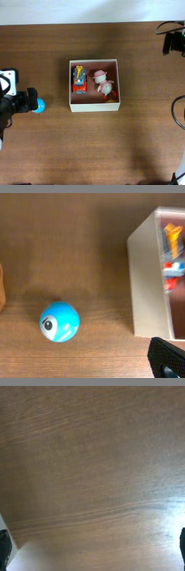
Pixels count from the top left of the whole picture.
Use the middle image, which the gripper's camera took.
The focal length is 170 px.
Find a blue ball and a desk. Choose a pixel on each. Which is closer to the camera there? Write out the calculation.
Blue ball: pixel (60, 321), depth ≈ 22.8 cm
Desk: pixel (58, 240), depth ≈ 31.5 cm
Compare the depths: 22.8 < 31.5
Answer: blue ball
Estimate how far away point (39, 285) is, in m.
0.293
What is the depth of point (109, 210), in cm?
34.5
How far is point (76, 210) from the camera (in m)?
0.334
